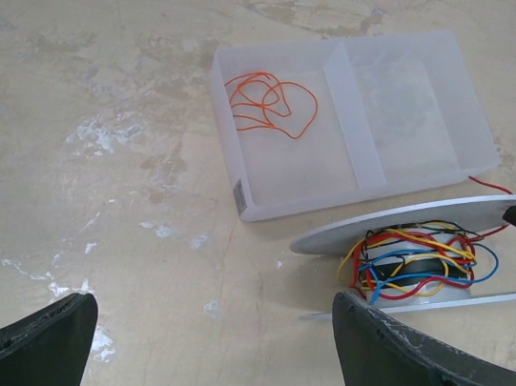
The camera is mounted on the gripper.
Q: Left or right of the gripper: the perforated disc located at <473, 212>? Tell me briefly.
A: I'd say right.
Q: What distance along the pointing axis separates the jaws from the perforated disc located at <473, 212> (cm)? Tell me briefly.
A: I'd say 12.0 cm.
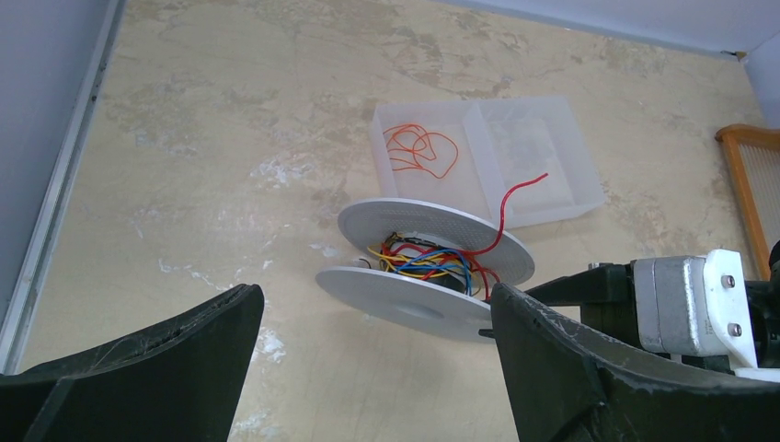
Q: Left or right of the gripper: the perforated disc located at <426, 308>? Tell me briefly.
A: I'd say right.
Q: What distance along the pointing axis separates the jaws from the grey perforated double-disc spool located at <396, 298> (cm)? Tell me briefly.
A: I'd say 9.9 cm.
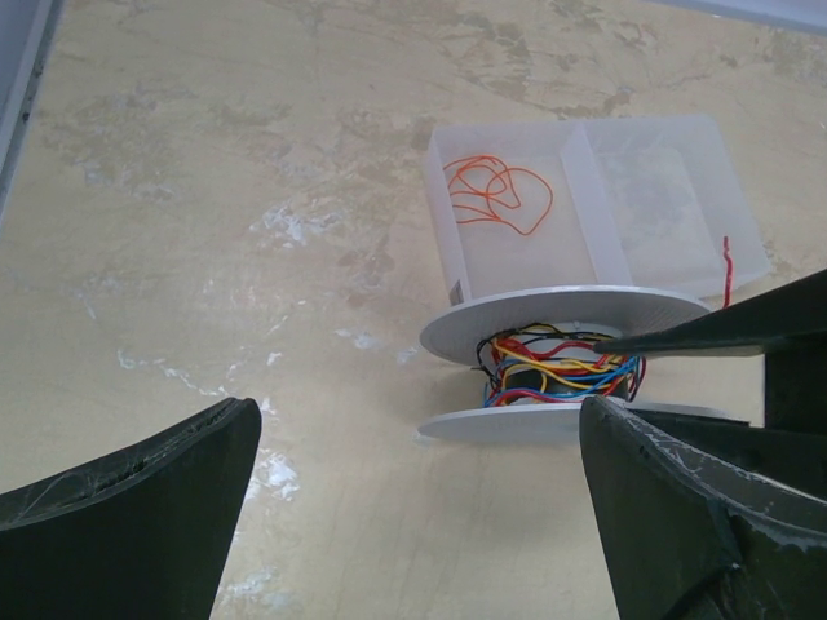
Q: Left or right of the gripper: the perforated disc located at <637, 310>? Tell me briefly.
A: I'd say right.
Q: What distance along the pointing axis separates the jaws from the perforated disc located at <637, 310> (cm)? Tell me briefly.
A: I'd say 12.9 cm.
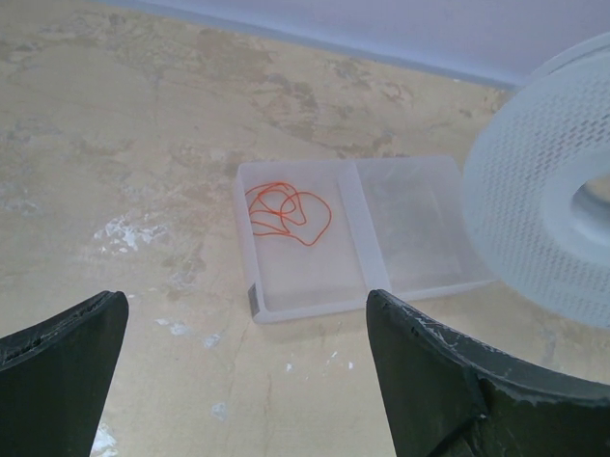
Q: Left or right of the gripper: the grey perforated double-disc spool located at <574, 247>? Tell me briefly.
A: I'd say right.
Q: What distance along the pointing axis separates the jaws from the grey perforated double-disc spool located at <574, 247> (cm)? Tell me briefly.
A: I'd say 10.1 cm.
